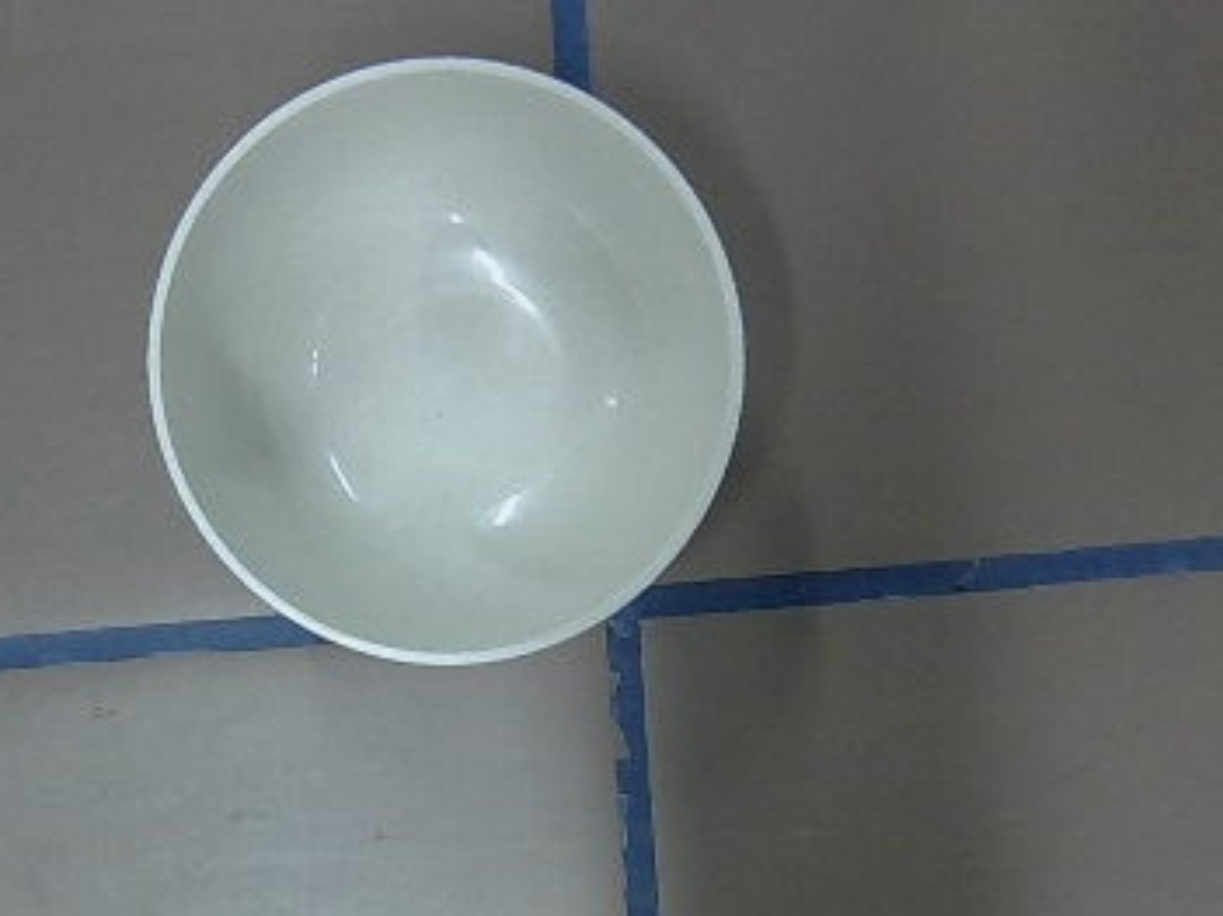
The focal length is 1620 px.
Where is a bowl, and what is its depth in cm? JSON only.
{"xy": [444, 332], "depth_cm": 48.0}
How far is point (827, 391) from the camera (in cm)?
47.6
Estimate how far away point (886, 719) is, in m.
0.485
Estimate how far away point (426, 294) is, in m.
0.478
